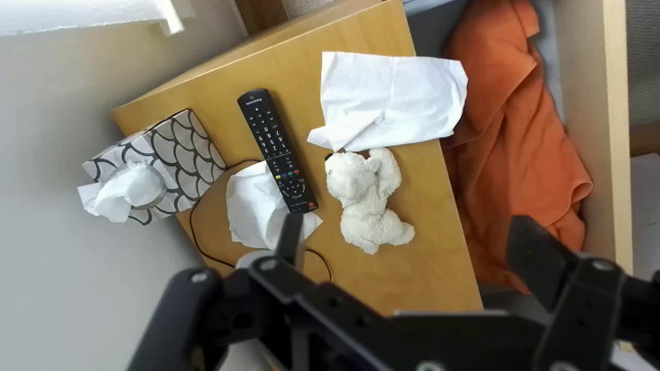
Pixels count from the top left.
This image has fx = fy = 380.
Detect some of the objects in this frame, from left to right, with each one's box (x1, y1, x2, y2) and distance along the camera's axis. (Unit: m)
white tissue: [77, 162, 165, 222], 0.465 m
patterned tissue box: [82, 108, 226, 225], 0.537 m
white tissue: [226, 161, 322, 250], 0.631 m
black remote control: [237, 89, 318, 213], 0.555 m
white tissue: [308, 52, 468, 151], 0.547 m
white teddy bear: [325, 148, 415, 255], 0.544 m
orange cloth: [442, 0, 592, 292], 0.735 m

